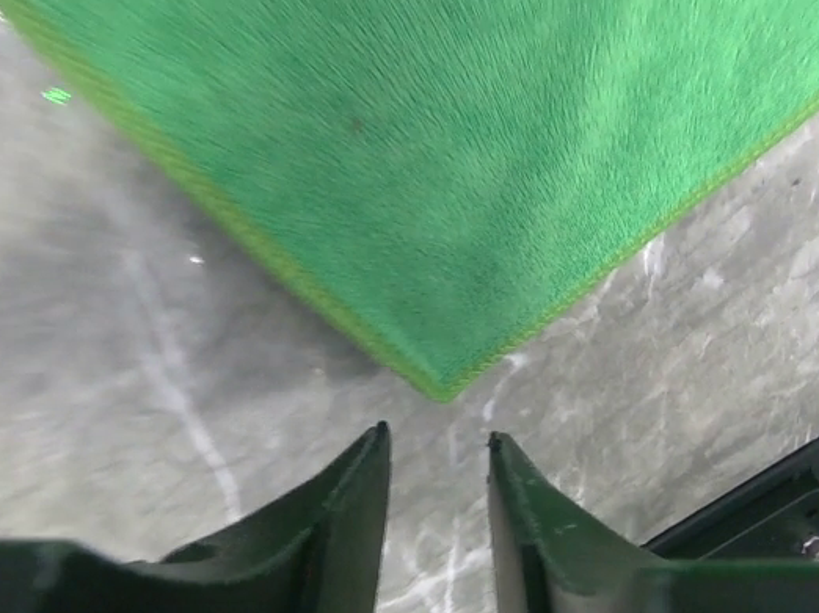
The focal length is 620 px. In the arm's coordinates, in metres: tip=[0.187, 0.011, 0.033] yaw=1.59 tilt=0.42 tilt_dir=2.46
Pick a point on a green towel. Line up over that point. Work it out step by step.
Green towel: pixel (440, 162)
Spot straight below the gripper: (418, 388)
Offset right in the picture ≈ 0.007 m
Offset up in the picture ≈ 0.060 m
Picture right, in the arm's axes = (cos(yaw), sin(yaw)) = (cos(1.59), sin(1.59)) = (-0.019, 1.000)
Picture up, in the arm's axes = (-sin(yaw), cos(yaw)) = (-1.000, -0.019)
Move = offset right × picture right + offset up × picture up = 0.007 × (-0.019, 1.000) + 0.060 × (-1.000, -0.019) = (-0.060, 0.006) m
Goal = tip + move = (0.187, 0.011) + (-0.060, 0.006) = (0.127, 0.017) m
Length of the move = √((-0.060)² + 0.006²) = 0.060 m
Lined up before the move (within 0.02 m)? 0.060 ≥ 0.02, so no
